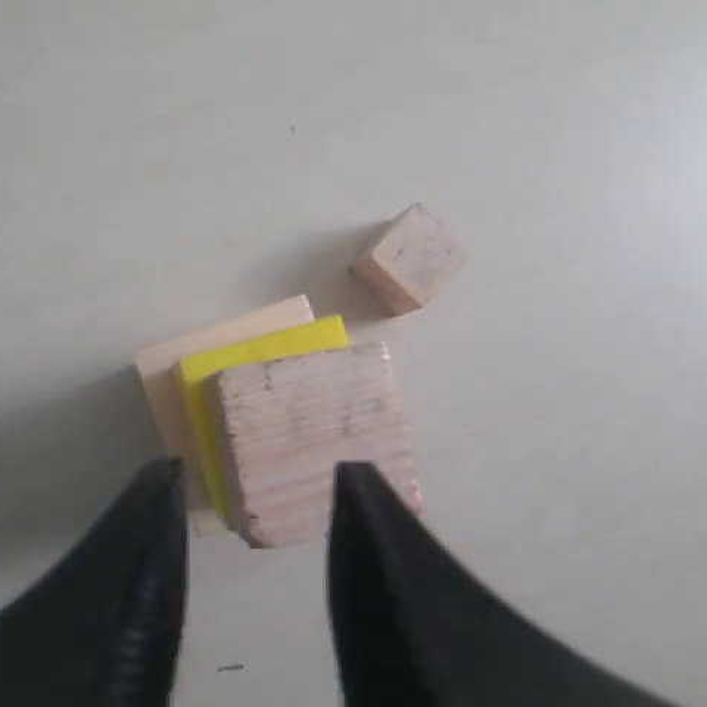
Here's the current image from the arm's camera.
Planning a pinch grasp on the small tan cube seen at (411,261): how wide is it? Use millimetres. Approximately 50mm
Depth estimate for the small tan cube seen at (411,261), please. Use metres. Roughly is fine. Approximately 0.37m
